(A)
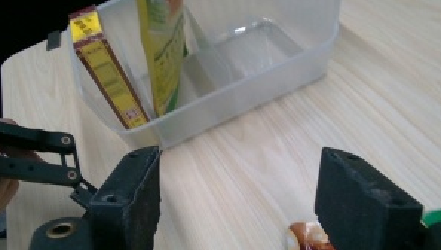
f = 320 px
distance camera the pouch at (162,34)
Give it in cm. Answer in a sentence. Measured from the camera, the pouch at (162,34) is 25 cm away.
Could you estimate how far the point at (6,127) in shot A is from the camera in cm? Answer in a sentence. The estimated depth of the point at (6,127) in shot A from the camera is 19 cm.
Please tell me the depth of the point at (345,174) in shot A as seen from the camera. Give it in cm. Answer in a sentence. From the look of it, the point at (345,174) in shot A is 9 cm from the camera.
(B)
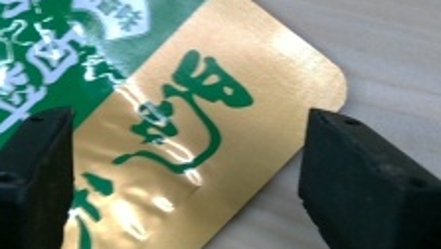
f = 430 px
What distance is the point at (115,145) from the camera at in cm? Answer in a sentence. The camera is separated from the point at (115,145) by 14 cm.
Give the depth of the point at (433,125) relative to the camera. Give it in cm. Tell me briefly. The point at (433,125) is at a depth of 14 cm.
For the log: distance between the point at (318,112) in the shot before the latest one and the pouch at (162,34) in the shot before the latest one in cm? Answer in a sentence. Measured point to point, the point at (318,112) in the shot before the latest one and the pouch at (162,34) in the shot before the latest one are 16 cm apart.
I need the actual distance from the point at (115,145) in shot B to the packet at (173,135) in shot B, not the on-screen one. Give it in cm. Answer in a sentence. distance from the point at (115,145) in shot B to the packet at (173,135) in shot B is roughly 2 cm
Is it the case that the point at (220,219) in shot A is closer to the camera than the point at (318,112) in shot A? Yes
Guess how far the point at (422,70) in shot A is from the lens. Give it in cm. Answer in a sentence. Measured from the camera, the point at (422,70) in shot A is 32 cm away.
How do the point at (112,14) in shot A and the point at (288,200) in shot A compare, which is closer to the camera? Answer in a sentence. Of the point at (112,14) in shot A and the point at (288,200) in shot A, the shallower in depth is the point at (288,200) in shot A.
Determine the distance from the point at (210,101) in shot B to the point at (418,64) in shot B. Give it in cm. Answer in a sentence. From the point at (210,101) in shot B to the point at (418,64) in shot B it is 7 cm.
